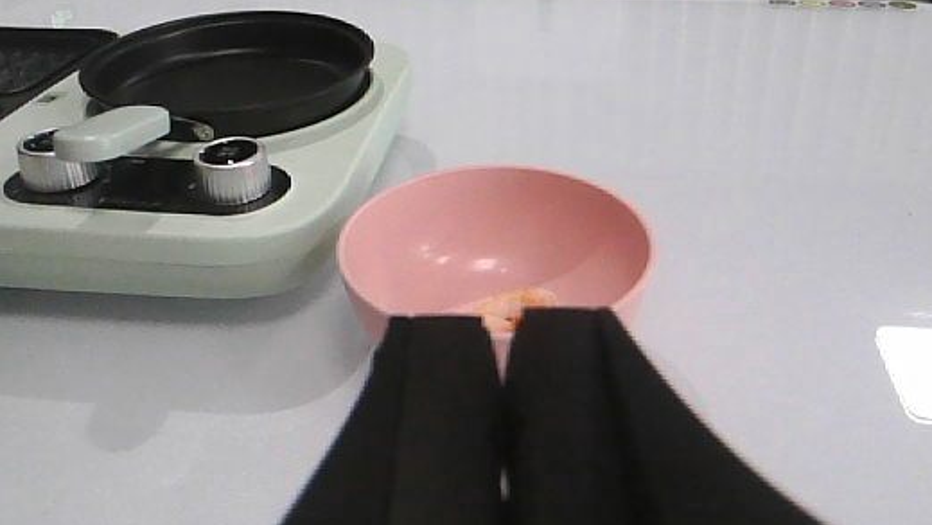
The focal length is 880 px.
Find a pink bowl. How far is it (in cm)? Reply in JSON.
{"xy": [457, 238], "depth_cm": 42.1}
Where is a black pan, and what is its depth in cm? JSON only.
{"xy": [245, 72], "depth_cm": 55.6}
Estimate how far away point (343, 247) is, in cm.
36.0
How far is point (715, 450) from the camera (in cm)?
8.2
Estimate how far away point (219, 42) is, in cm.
58.3
